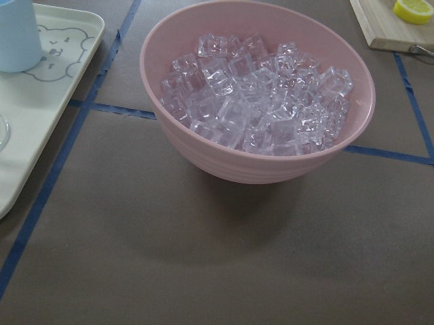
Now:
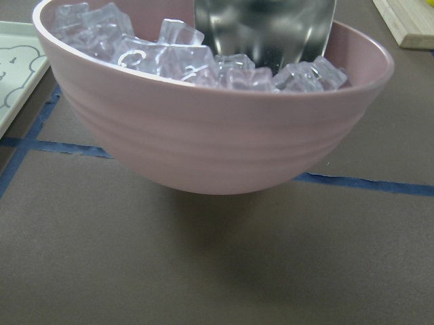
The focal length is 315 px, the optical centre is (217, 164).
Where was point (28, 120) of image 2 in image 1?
[85, 87]
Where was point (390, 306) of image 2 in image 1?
[339, 221]
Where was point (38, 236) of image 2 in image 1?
[106, 168]
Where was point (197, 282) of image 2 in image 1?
[215, 201]
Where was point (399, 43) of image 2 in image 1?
[369, 44]
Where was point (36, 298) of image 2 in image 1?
[109, 205]
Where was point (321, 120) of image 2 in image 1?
moved
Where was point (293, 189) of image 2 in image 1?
hidden
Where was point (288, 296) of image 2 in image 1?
[274, 212]
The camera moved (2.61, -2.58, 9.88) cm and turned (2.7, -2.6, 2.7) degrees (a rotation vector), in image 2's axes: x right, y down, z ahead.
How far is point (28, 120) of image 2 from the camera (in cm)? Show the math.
Same point in image 1: (85, 87)
Lens distortion: small
Corrected for the turn = (85, 87) rotated by (-2.7, 2.6, -2.7) degrees = (100, 110)
Disparity in x = 100 - 28 = 72 px
Pixels from centre = 100 - 217 = -117 px
Depth = (focal length × move right - pixels from centre × move ahead) / disparity = (315 × 2.61 - (-117) × 9.88) / 72 = (822.15 - (-1155.96)) / 72 = 1978.11 / 72 = 27.5 cm
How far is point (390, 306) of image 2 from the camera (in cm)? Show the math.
Same point in image 1: (339, 221)
Lens distortion: small
Corrected for the turn = (339, 221) rotated by (-2.7, 2.6, -2.7) degrees = (360, 231)
Disparity in y = 231 - 306 = -75 px
Pixels from centre = 231 - 164 = 67 px
Depth = (focal length × move down - pixels from centre × move ahead) / disparity = (315 × (-2.58) - 67 × 9.88) / (-75) = (-812.7 - 661.96) / (-75) = -1474.66 / (-75) = 19.7 cm
